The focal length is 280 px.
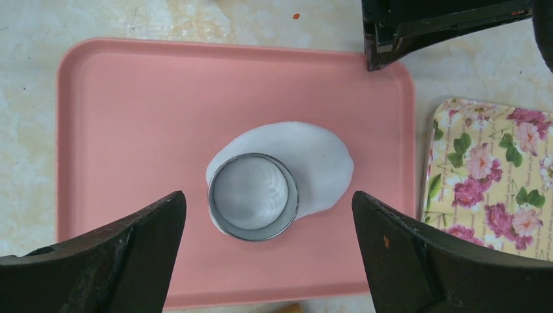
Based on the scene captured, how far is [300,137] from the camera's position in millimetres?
243

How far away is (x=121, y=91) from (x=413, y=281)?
0.248 metres

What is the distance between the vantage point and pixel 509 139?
0.964 feet

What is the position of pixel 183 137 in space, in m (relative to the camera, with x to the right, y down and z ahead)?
(-0.081, -0.018, 0.244)

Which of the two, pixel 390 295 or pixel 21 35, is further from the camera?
pixel 21 35

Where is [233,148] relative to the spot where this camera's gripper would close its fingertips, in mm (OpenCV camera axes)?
(-33, -29, 97)

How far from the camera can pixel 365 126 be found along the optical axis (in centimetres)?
27.1

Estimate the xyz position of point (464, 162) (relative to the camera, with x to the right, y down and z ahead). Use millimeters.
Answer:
(192, 4, 285)

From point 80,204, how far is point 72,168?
30 mm

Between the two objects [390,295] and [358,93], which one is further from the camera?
[358,93]

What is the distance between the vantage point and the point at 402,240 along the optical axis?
0.091 meters

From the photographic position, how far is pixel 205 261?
24.6cm

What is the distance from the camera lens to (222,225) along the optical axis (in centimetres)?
23.3

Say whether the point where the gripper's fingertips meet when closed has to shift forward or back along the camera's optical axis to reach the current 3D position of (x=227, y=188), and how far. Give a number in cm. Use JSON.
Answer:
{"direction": "forward", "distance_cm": 9.6}

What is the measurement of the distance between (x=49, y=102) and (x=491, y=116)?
0.413 m

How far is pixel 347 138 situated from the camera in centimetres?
26.8

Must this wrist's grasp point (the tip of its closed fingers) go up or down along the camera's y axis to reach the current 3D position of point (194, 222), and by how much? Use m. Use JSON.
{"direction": "down", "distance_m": 0.035}

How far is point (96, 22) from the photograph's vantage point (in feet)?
0.770

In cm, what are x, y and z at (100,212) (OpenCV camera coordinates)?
(-14.7, 4.5, 23.3)

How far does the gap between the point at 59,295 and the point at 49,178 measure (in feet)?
0.717

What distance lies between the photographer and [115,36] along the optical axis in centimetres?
23.7

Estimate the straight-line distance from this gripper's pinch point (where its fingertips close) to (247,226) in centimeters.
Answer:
10.8

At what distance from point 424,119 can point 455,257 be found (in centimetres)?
24.7

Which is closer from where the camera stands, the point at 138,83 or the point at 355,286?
the point at 138,83

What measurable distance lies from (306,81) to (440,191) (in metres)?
0.173
